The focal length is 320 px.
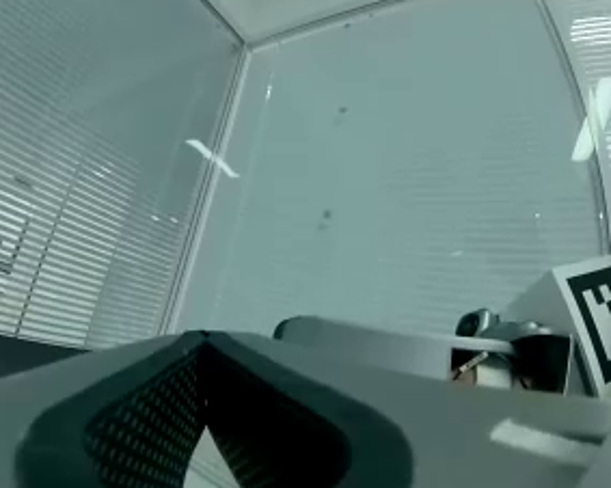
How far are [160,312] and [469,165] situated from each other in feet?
3.207

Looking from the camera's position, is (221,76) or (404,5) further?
(221,76)

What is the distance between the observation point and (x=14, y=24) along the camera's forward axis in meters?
0.443

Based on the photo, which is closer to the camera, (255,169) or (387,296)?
(387,296)

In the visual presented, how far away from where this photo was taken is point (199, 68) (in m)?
1.010

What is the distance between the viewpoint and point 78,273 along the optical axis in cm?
72.7

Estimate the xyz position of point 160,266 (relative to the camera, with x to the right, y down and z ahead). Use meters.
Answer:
(-0.452, 0.085, 0.976)

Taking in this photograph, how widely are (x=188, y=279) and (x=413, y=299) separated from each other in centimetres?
68.2

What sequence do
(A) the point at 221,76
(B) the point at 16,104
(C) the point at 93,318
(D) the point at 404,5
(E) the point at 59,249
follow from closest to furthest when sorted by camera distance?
1. (B) the point at 16,104
2. (E) the point at 59,249
3. (C) the point at 93,318
4. (D) the point at 404,5
5. (A) the point at 221,76

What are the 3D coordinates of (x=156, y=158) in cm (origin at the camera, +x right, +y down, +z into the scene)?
(-45.3, -25.8, 90.5)

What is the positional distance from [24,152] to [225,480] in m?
0.985

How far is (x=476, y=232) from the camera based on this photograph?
2.457 ft

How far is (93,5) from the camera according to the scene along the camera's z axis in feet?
2.005

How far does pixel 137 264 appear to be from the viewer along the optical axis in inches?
35.14

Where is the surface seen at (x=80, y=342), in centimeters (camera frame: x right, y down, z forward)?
(-58.5, 29.8, 75.2)

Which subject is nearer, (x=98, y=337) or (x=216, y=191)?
(x=98, y=337)

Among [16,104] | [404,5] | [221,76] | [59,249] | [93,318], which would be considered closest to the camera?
[16,104]

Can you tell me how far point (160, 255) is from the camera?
0.970 meters

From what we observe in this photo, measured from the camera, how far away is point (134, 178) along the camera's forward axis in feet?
2.773

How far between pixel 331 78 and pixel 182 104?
1.680 ft

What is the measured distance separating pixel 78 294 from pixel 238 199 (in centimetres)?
57.2

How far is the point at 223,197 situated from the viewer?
1.076 meters

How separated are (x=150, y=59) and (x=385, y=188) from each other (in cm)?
79.9
